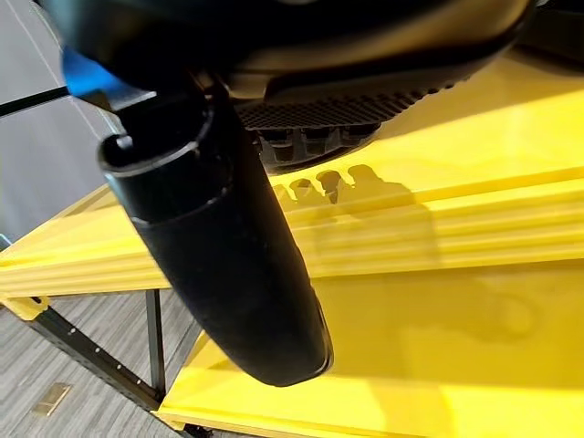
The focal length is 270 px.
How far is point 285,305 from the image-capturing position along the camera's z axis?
71 millimetres

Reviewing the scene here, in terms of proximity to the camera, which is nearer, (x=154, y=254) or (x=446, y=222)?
(x=154, y=254)

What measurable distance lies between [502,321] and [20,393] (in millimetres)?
1550

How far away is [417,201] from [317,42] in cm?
10.0

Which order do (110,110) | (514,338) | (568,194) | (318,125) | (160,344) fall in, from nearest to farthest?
(110,110) → (318,125) → (568,194) → (514,338) → (160,344)

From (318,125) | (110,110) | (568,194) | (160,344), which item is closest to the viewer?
(110,110)

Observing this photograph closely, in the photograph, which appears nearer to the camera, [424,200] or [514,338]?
[424,200]

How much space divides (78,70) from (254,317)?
0.060m

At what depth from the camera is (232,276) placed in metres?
0.060

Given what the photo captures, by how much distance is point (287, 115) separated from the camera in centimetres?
6.7

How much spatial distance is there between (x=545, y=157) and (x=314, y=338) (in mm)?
125

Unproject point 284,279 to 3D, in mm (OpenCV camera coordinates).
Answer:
(-2, 13, 68)

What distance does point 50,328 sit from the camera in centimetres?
44.3

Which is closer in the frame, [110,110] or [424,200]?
[110,110]

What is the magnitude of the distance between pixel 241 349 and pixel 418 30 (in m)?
0.078

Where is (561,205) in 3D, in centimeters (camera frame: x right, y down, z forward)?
(10.5, -0.8, 10.7)

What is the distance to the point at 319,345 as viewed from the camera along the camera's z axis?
0.085 meters

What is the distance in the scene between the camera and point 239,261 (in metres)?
0.059

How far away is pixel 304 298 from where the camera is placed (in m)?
0.076

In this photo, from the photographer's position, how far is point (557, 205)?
107 millimetres

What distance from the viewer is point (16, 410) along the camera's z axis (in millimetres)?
944

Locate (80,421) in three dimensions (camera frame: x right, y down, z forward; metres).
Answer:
(-0.639, 0.588, 0.820)

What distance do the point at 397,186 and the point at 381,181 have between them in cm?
1.1
